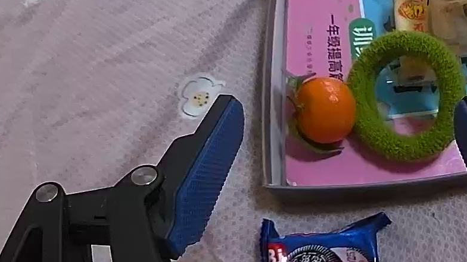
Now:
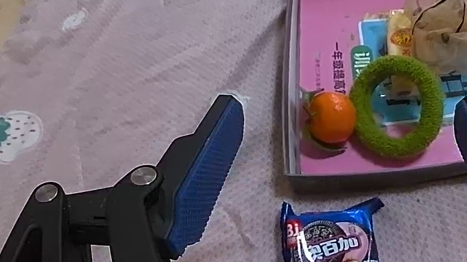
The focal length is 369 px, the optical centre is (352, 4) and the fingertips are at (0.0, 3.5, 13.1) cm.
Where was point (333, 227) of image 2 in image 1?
[327, 253]
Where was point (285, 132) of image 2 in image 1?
[265, 127]
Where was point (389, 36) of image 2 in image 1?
[396, 7]
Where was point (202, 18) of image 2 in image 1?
out of view
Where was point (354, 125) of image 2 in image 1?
[354, 120]
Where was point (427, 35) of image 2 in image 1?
[446, 6]
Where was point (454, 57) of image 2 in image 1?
out of view
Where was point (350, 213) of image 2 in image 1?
[349, 235]
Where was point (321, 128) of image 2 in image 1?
[312, 123]
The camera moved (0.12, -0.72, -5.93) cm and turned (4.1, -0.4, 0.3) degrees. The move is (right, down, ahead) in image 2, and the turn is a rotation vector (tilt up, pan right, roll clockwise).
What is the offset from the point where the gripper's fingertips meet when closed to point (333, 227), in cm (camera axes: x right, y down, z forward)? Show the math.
In image 1: (327, 253)
Lens distortion: too large to triangulate
Estimated depth ≈ 20.1 cm
Right of the camera ≈ -1.2 cm
Down from the camera ≈ 14.0 cm
Offset = (right, down, depth) - fingertips = (-1.2, 14.0, 20.1) - (0.0, 3.5, 13.1) = (-1.2, 10.5, 7.0) cm
Between the fingers? no
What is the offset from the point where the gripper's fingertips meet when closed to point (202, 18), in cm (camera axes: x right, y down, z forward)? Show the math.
In image 1: out of view, so can't triangulate
Estimated depth ≈ 35.0 cm
Right of the camera ≈ -15.1 cm
Down from the camera ≈ 1.4 cm
Offset = (right, down, depth) - fingertips = (-15.1, 1.4, 35.0) - (0.0, 3.5, 13.1) = (-15.1, -2.1, 21.9) cm
Between the fingers? no
